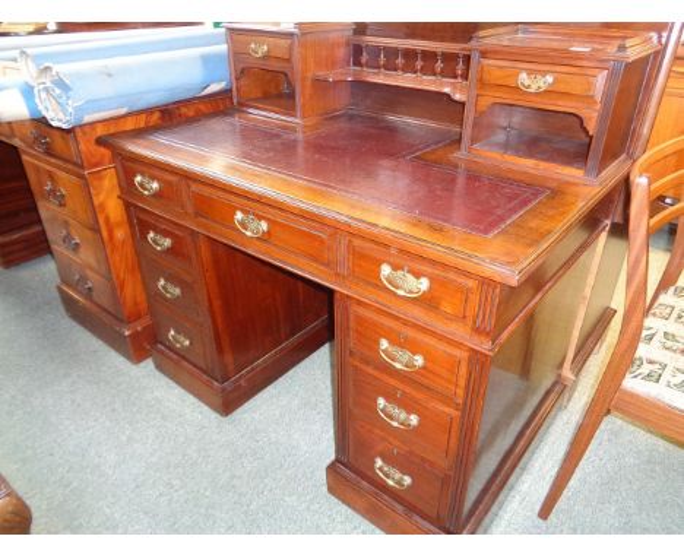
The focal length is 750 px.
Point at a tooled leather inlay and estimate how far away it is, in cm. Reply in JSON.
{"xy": [369, 165], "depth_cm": 182.1}
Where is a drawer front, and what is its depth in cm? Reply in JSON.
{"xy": [266, 230], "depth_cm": 178.8}
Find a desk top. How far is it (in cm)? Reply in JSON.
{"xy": [382, 181], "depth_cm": 173.1}
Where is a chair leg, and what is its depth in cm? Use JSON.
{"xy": [585, 433], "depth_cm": 190.5}
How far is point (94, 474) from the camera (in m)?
2.183
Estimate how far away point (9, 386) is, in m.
2.546
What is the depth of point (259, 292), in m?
2.361
